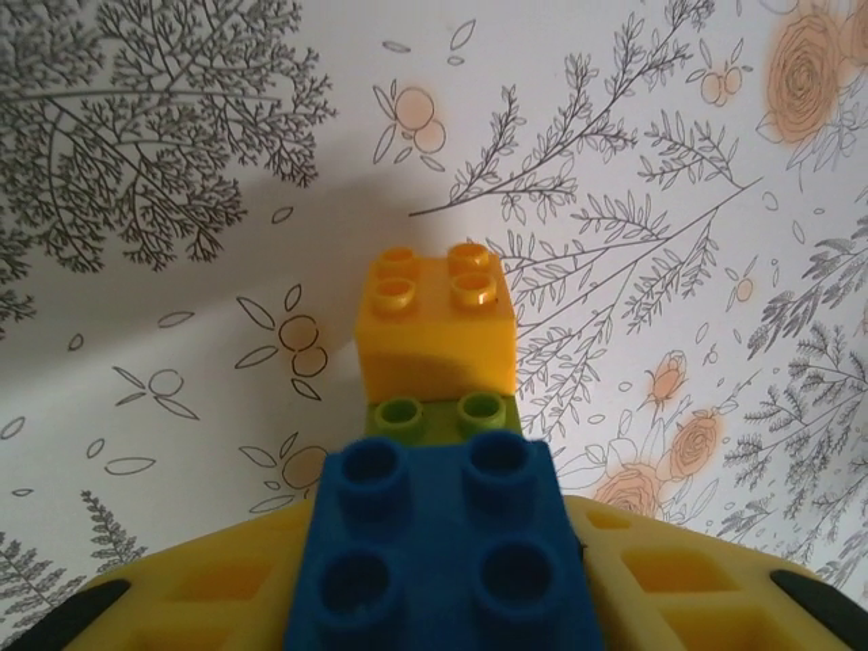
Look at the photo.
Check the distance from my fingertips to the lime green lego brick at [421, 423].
1.8 centimeters

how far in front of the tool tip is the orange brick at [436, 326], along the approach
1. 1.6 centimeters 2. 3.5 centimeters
1

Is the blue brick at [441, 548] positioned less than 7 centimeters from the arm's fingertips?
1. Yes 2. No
1

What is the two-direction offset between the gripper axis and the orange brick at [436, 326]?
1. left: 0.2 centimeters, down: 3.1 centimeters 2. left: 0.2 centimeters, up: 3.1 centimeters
2

